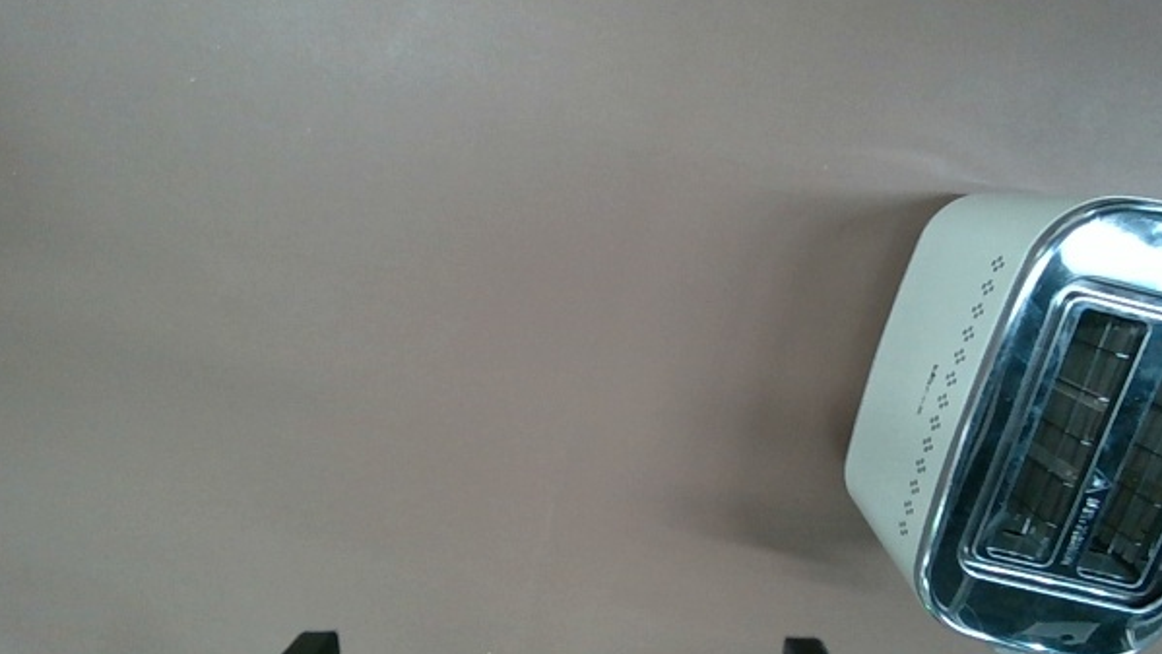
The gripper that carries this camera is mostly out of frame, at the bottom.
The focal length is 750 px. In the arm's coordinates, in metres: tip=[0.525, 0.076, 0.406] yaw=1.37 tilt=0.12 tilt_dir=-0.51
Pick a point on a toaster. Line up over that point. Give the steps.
Toaster: at (1050, 425)
Where the gripper would land: (617, 334)
Gap right in the picture ≈ 0.242 m
Gap up in the picture ≈ -0.025 m
Picture right, in the arm's axes = (cos(yaw), sin(yaw)) = (cos(1.37), sin(1.37)) = (0.199, 0.980)
Picture up, in the arm's axes = (-sin(yaw), cos(yaw)) = (-0.980, 0.199)
Move = gap right · picture right + gap up · picture up = 0.242 · (0.199, 0.980) + (-0.025) · (-0.980, 0.199) = (0.073, 0.232) m
New position = tip + move = (0.525, 0.076) + (0.073, 0.232) = (0.598, 0.308) m
Length of the move = √(0.073² + 0.232²) = 0.243 m
Lined up already (within 0.02 m)? 0.243 ≥ 0.02, so no
